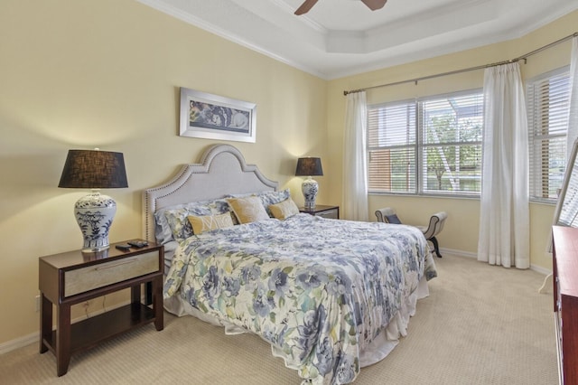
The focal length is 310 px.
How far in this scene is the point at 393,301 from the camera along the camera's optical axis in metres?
2.24

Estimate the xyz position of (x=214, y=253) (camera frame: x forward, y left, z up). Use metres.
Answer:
(2.39, 0.57, -0.46)

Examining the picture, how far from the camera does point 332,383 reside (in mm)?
1721

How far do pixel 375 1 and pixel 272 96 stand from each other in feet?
7.02

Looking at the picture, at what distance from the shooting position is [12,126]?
2244 mm

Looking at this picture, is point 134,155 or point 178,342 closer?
point 178,342

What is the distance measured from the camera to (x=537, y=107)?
384 centimetres

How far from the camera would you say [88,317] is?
2643 millimetres

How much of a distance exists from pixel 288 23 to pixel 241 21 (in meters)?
0.62

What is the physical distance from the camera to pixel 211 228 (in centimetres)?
295

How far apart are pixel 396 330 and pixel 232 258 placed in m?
1.31

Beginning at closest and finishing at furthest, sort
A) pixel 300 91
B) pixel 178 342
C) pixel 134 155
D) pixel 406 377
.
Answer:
pixel 406 377
pixel 178 342
pixel 134 155
pixel 300 91

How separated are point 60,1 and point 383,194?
180 inches

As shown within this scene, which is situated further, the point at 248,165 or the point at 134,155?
the point at 248,165

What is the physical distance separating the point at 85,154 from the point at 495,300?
373 centimetres

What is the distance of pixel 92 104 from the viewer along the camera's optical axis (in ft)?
8.74

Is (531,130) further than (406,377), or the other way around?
(531,130)

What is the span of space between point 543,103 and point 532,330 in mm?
2783

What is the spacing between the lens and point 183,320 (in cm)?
267

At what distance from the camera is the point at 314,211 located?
451 centimetres

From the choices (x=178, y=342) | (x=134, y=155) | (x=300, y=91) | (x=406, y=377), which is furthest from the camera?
(x=300, y=91)

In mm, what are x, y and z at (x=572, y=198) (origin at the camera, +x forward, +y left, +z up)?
(2896, -2606, -54)

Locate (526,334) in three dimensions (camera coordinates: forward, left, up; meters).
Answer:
(2.36, -1.79, -1.07)
